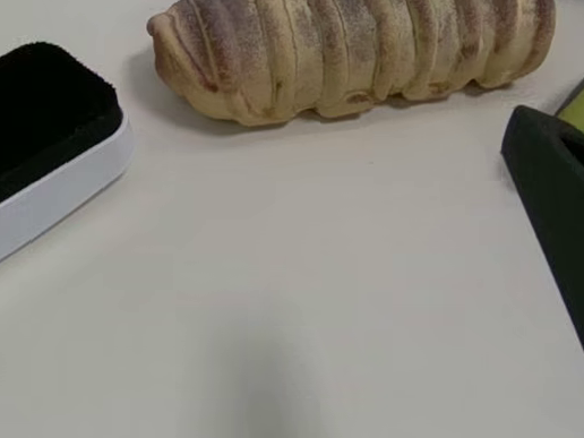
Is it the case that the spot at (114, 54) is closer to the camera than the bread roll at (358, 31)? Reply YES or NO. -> NO
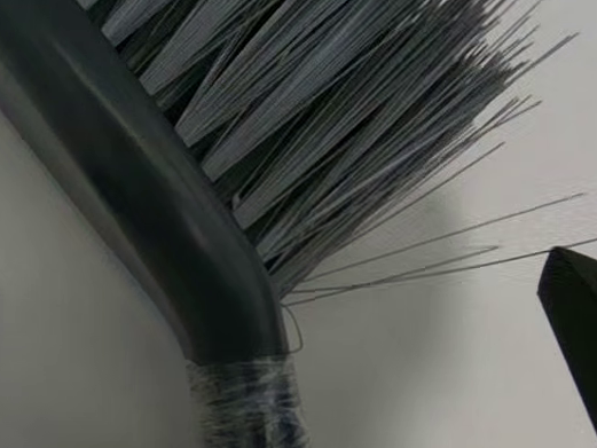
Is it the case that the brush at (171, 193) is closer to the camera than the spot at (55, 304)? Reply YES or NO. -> YES
